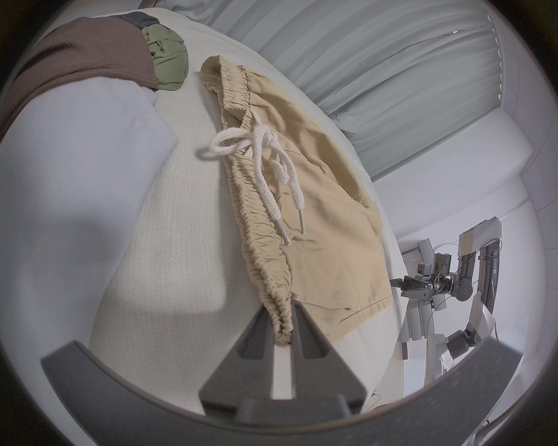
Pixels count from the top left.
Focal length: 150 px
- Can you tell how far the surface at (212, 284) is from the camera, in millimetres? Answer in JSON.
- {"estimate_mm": 79}
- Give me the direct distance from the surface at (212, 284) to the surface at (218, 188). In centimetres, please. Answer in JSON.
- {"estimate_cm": 7.0}
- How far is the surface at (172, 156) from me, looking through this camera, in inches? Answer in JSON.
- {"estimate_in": 3.6}
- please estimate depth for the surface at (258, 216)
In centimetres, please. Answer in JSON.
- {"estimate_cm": 9.9}
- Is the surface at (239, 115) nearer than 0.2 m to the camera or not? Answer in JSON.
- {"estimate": true}
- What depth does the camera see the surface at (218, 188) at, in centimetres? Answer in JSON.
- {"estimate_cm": 11.0}
